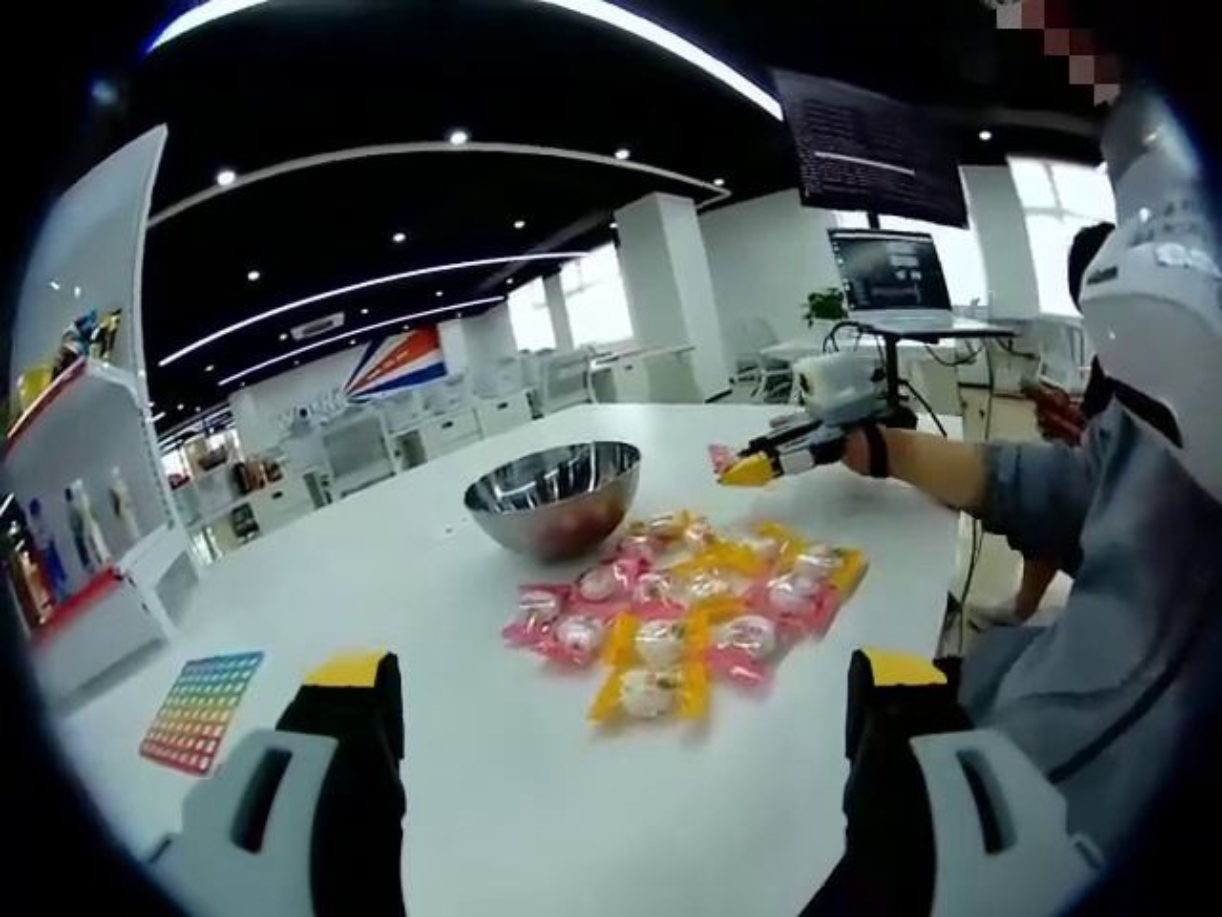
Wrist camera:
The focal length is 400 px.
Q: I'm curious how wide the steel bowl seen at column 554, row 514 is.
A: It measures about 0.160 m.
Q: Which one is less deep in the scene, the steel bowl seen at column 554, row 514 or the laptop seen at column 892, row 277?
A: The steel bowl is nearer the lens.
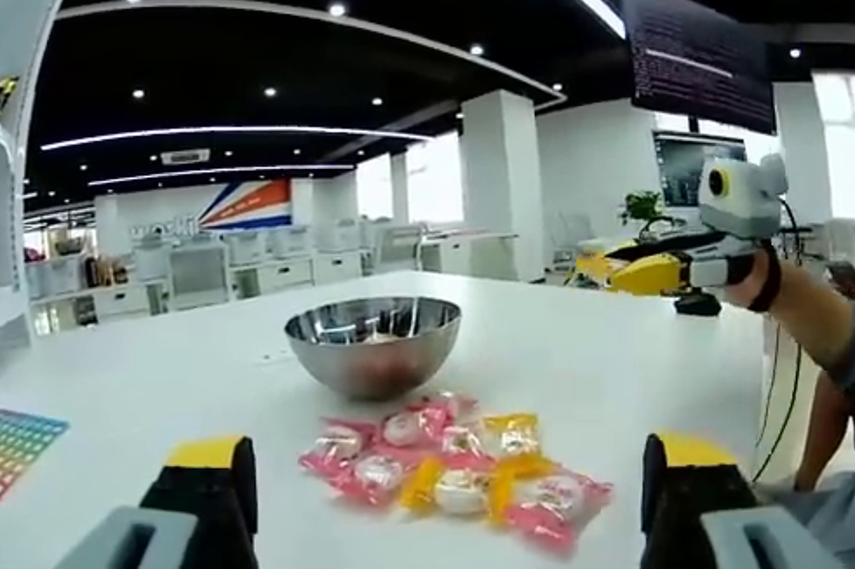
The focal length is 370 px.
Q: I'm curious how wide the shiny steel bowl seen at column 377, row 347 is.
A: It measures about 0.155 m.
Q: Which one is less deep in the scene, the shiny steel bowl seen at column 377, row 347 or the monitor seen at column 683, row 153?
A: The shiny steel bowl is nearer the lens.
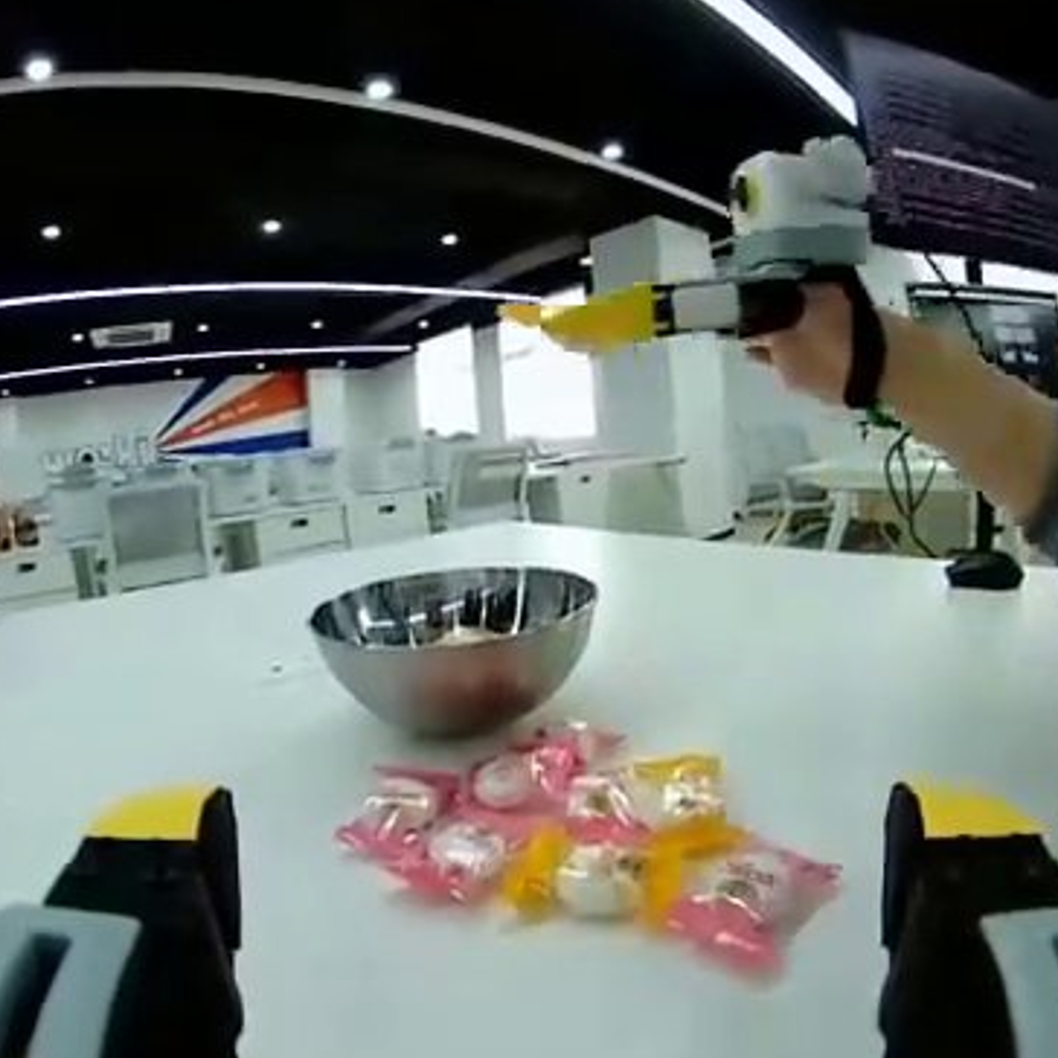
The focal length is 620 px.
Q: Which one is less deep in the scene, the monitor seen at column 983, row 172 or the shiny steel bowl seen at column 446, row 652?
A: The shiny steel bowl is nearer the lens.
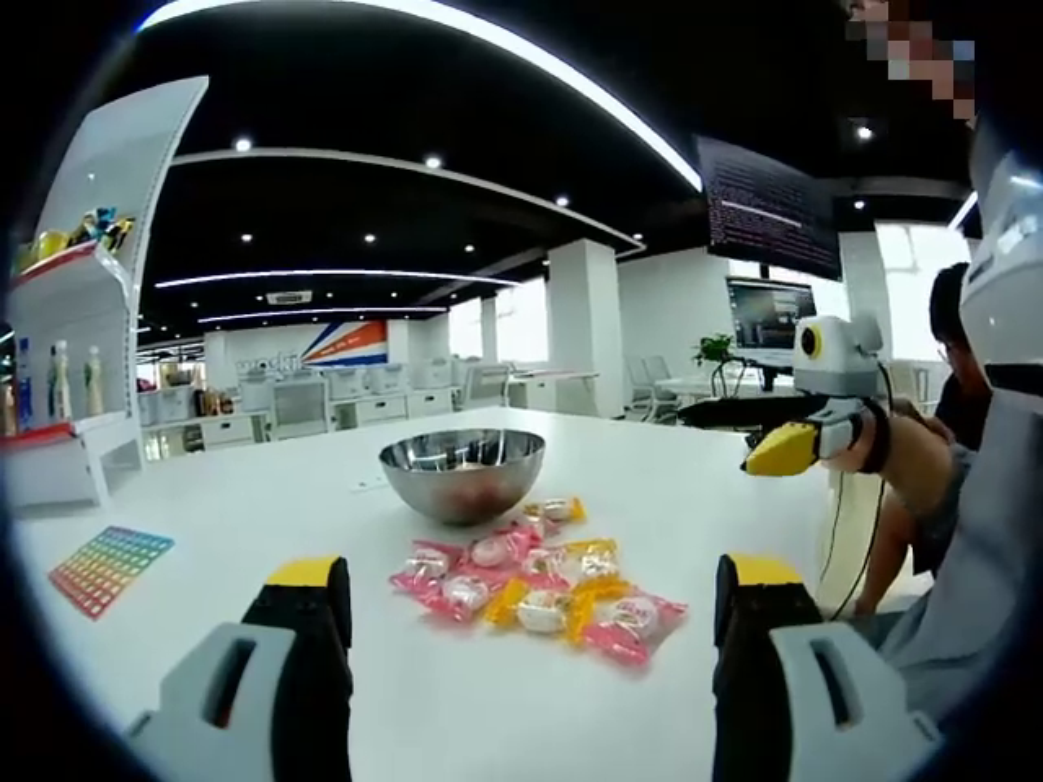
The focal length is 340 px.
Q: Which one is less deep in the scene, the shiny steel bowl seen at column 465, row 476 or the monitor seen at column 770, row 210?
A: The shiny steel bowl is nearer the lens.
